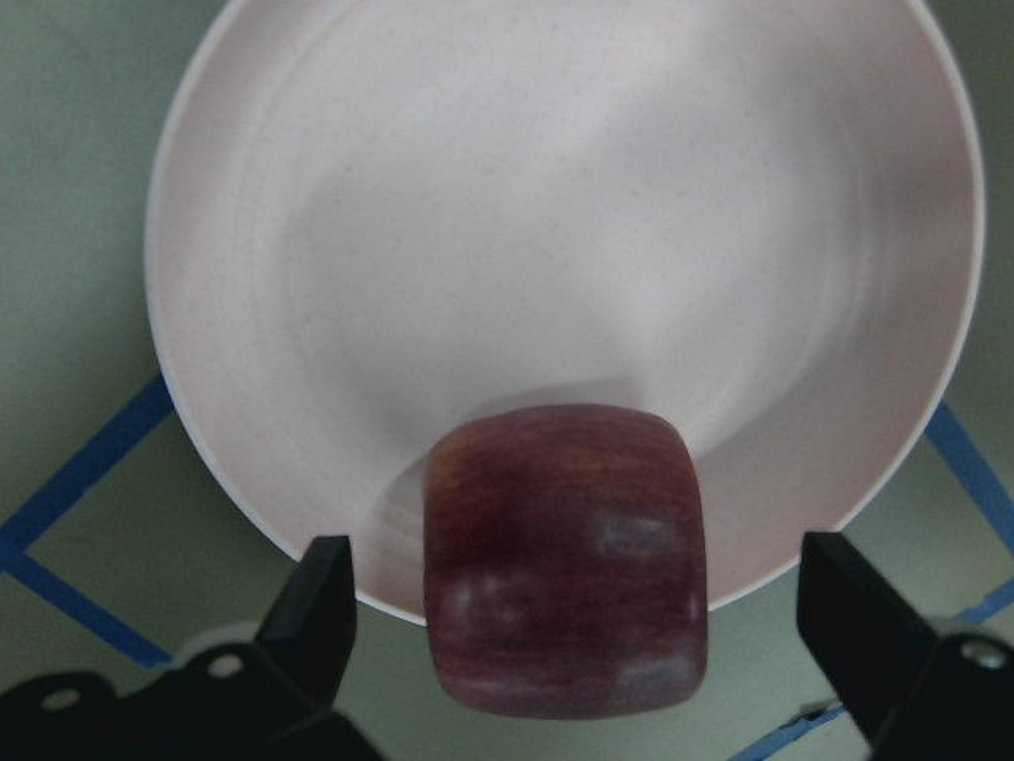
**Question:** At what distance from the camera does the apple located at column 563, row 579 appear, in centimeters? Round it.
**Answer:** I'd estimate 15 cm.

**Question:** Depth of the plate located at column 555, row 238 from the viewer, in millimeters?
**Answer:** It's roughly 195 mm from the lens.

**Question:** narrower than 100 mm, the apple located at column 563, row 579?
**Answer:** yes

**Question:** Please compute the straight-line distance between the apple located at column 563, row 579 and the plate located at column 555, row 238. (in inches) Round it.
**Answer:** 4 in or so.

